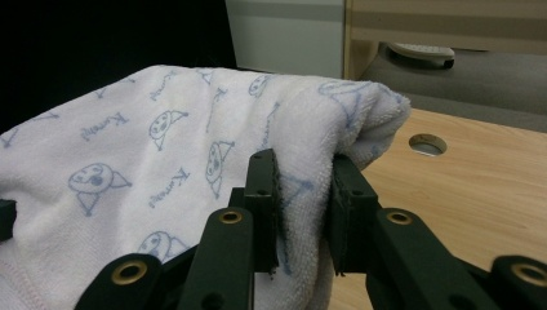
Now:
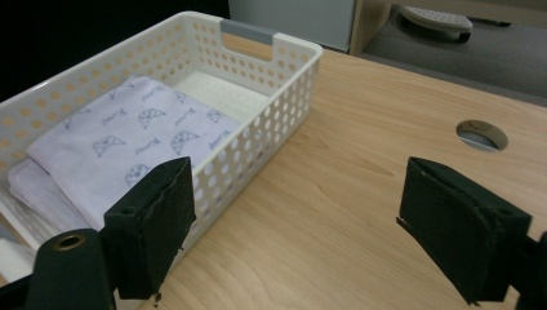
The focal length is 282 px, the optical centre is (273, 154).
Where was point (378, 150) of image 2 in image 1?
hidden
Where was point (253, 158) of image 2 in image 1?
hidden
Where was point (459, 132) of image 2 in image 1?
[413, 143]
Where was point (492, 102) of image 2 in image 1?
[438, 119]
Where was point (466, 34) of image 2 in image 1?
[450, 61]
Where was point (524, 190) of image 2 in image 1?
[455, 181]
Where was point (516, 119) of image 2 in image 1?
[455, 130]
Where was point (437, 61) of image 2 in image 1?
[426, 86]
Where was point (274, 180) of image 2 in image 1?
hidden
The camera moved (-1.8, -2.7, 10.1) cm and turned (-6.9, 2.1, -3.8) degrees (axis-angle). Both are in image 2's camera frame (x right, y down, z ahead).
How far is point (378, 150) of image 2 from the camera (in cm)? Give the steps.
Same point in image 1: hidden, so can't triangulate
Depth ≈ 29.6 cm
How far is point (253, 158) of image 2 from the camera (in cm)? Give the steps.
Same point in image 1: hidden, so can't triangulate
Depth ≈ 25.6 cm
